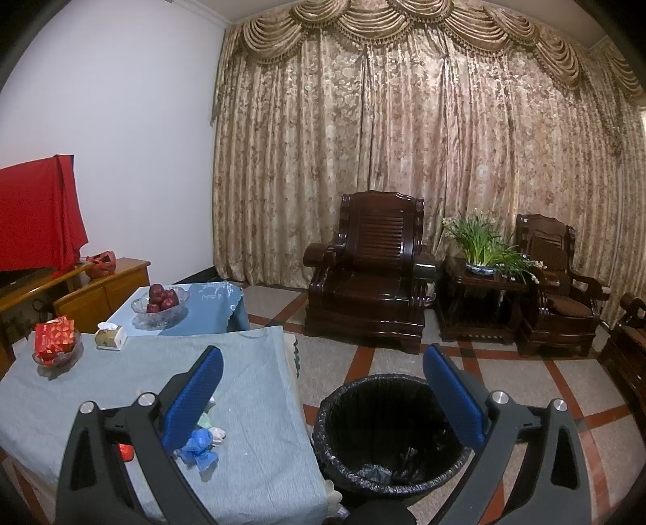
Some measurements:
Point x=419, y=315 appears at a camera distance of 1.47 m.
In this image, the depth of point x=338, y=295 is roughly 1.59 m.
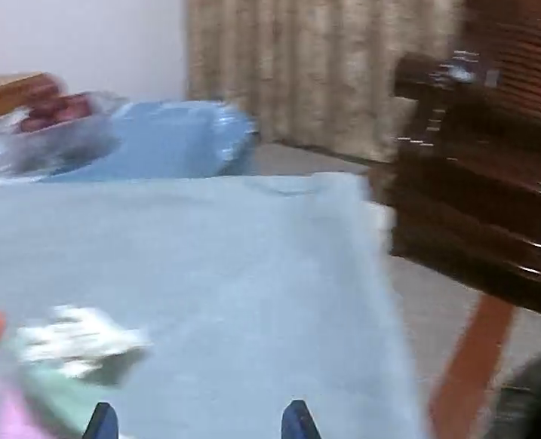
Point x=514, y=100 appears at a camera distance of 1.59 m.
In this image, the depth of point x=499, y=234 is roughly 1.23 m.
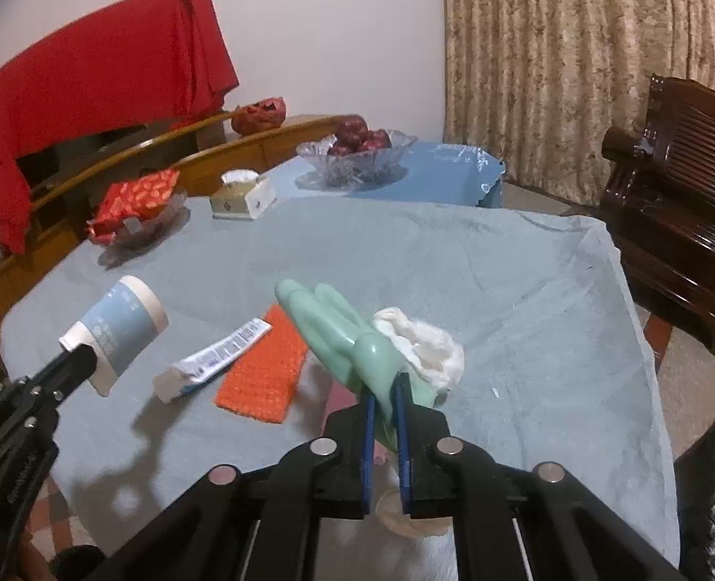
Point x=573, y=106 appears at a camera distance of 1.48 m.
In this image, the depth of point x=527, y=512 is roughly 0.06 m.
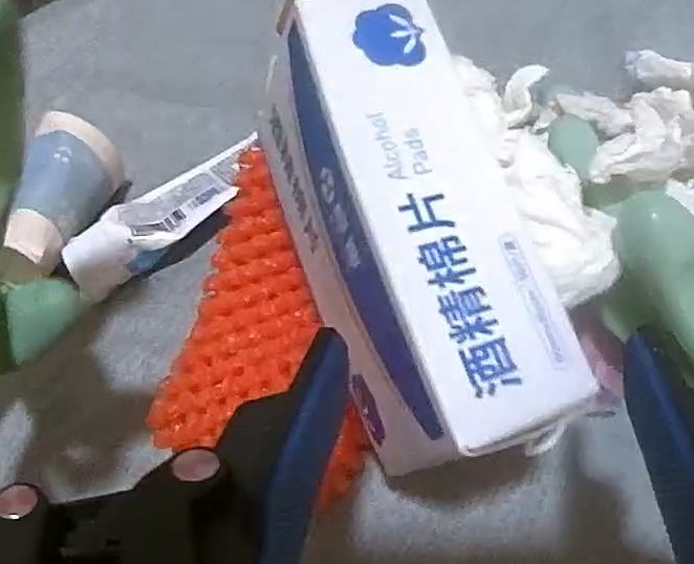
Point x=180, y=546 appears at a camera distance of 0.07 m.
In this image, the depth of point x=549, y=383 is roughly 0.12 m.
